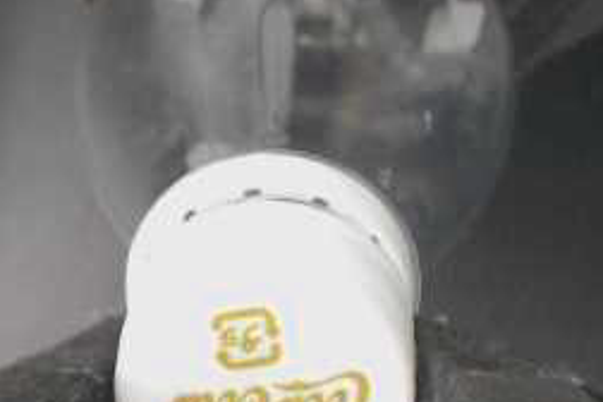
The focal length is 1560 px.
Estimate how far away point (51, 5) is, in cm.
34.0
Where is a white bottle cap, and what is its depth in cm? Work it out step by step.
Position in the image: (273, 269)
Edges: (122, 330), (411, 344)
Size in pixels = √((411 − 122)² + (344 − 330)²) = 289 px
Real size ≈ 2.7 cm
Distance = focal length × real size / size in pixels = 1560 × 2.7 / 289 = 14.6 cm
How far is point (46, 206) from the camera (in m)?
0.362
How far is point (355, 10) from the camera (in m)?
0.205
